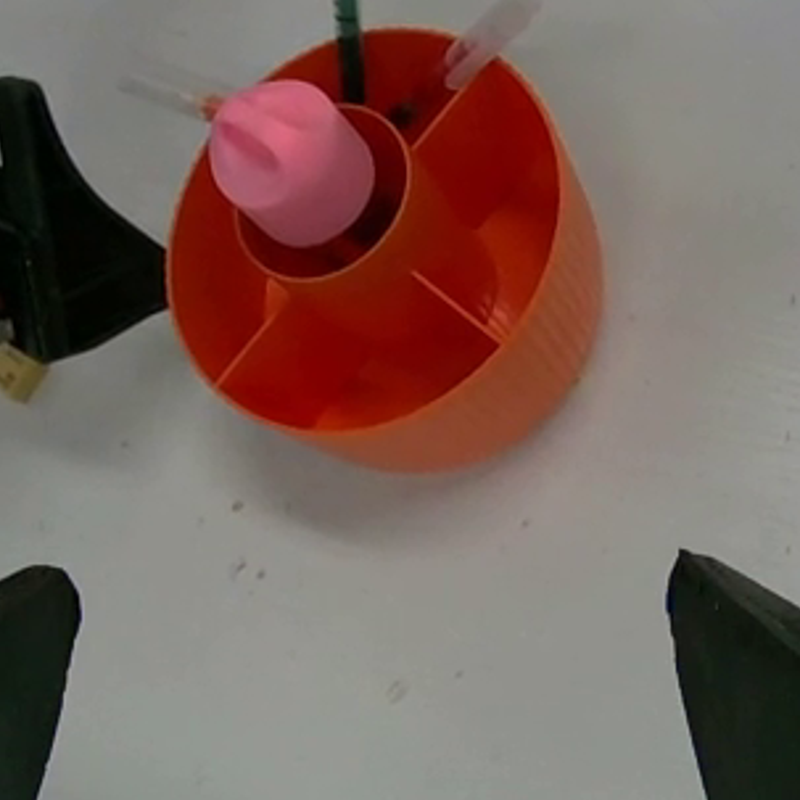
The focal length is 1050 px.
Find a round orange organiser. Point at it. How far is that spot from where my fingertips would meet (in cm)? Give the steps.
Where the fingertips would meet: pixel (369, 583), depth ≈ 14.9 cm
Round orange organiser: pixel (415, 341), depth ≈ 37.8 cm
Ahead = object depth - fingertip depth = 37.8 - 14.9 = 22.9 cm
Right of the fingertips ≈ 0.9 cm
Down from the fingertips ≈ -5.8 cm
Straight-line distance = sqrt(ahead^2 + right^2 + down^2) = sqrt(22.9^2 + 0.9^2 + (-5.8)^2) = 23.6 cm
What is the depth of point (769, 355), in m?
0.39
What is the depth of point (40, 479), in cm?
49.7
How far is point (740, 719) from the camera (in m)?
0.12
